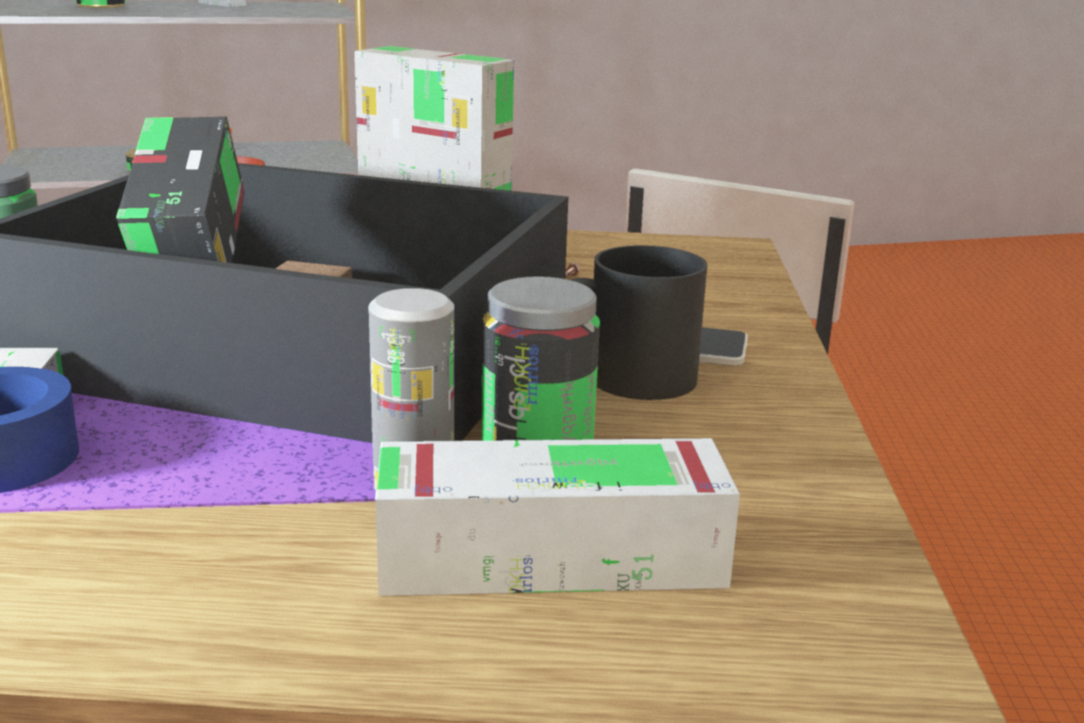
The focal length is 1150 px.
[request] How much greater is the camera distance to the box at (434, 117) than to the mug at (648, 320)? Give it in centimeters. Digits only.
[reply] 33.5
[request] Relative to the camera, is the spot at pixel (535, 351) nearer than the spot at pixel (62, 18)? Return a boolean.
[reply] true
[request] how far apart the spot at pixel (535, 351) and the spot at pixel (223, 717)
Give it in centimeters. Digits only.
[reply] 30.9
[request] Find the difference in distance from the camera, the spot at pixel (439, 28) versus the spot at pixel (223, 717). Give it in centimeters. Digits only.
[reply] 345.1
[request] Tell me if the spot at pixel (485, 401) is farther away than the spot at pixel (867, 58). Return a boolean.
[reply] false
